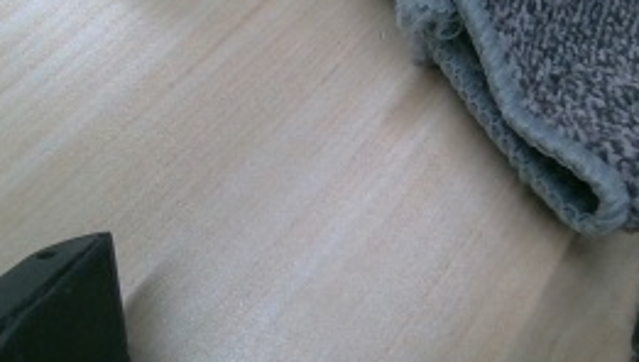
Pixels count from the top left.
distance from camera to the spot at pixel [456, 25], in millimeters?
120 mm
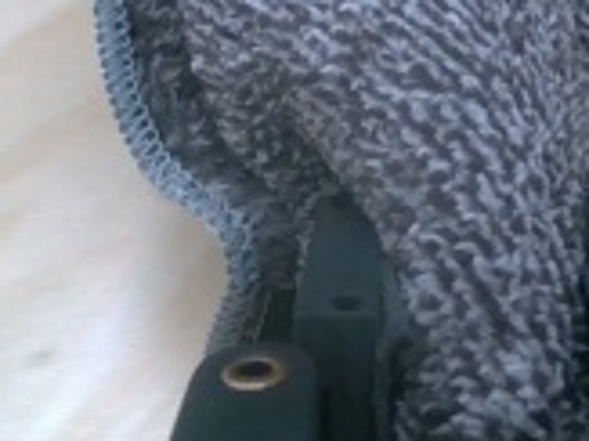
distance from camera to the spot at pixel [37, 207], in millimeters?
170 mm
